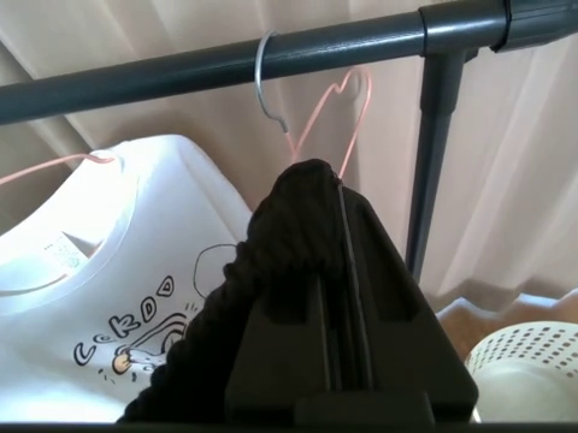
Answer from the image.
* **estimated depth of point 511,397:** 1.110 metres
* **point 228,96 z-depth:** 0.544 metres
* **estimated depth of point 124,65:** 0.224 metres
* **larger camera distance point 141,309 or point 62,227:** point 141,309
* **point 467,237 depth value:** 0.903 metres
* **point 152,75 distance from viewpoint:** 0.222 metres
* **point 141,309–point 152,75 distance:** 0.387 metres
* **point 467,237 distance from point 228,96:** 0.648 metres
